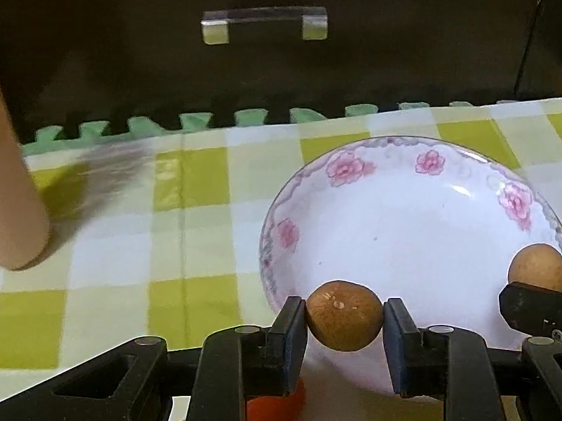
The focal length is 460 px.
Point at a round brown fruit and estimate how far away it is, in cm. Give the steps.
Pixel: (342, 311)
Edge pixels: (344, 281), (344, 350)
Size in the image = 350 - 281 = 69 px
True size ≈ 2.3 cm
Distance from the camera = focal length * true size / size in the image = 460 * 2.3 / 69 = 15.3 cm
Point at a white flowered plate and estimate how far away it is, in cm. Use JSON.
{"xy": [427, 223], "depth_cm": 29.8}
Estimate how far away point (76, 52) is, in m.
0.302
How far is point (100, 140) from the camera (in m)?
0.334
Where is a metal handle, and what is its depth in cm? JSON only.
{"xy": [216, 24], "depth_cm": 29.8}
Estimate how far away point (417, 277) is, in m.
0.272
